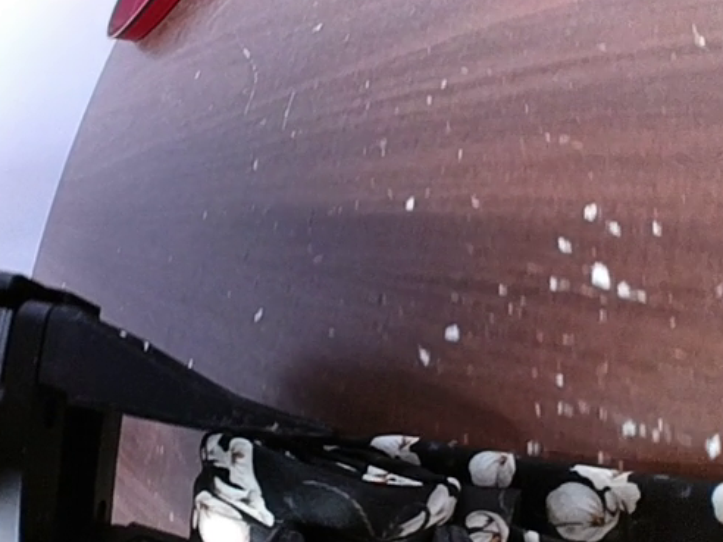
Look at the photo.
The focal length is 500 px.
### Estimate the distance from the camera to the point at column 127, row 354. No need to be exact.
11 centimetres

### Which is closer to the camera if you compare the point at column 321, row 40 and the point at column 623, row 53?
The point at column 623, row 53

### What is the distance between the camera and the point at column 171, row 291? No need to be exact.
24 centimetres

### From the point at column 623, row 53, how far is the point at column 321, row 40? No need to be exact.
14 centimetres

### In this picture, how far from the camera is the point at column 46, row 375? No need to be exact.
10 centimetres

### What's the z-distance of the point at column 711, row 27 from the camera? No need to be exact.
9 centimetres

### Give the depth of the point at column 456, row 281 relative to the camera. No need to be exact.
13 centimetres

